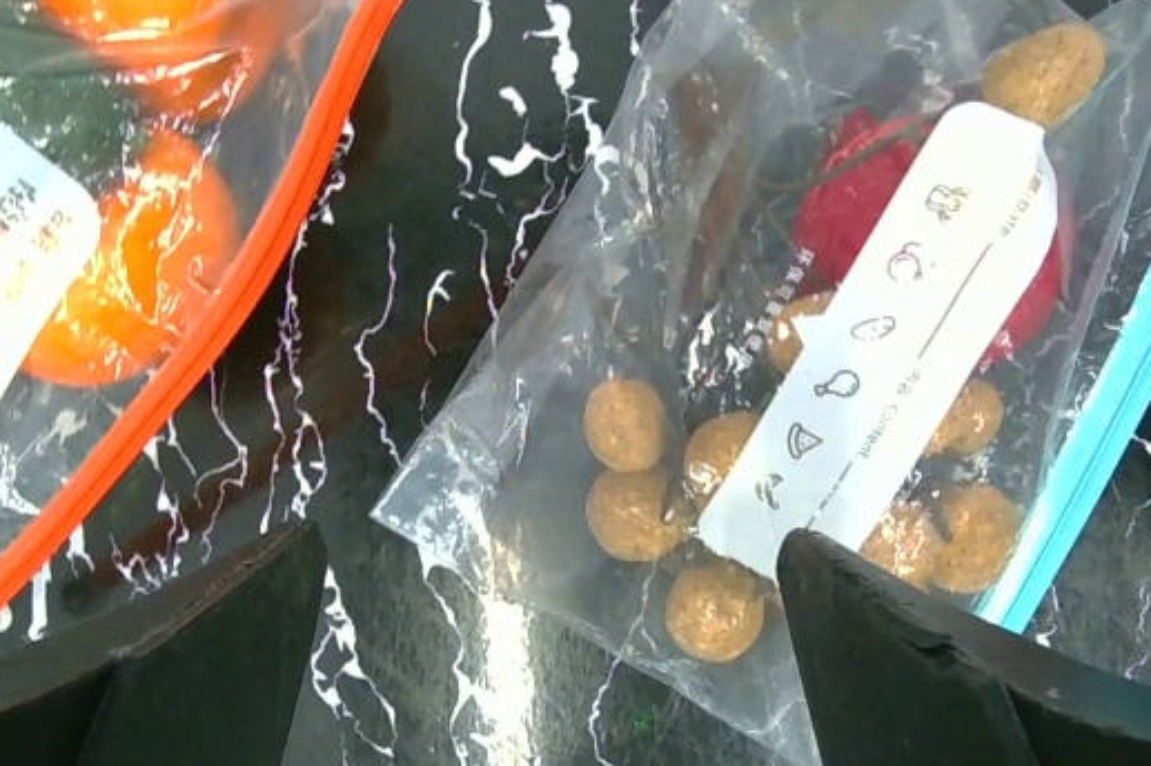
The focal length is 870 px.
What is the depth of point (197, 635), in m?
0.095
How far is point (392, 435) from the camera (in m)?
0.284
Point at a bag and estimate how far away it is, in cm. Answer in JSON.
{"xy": [715, 346], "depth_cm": 26.5}
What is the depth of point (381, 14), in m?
0.186
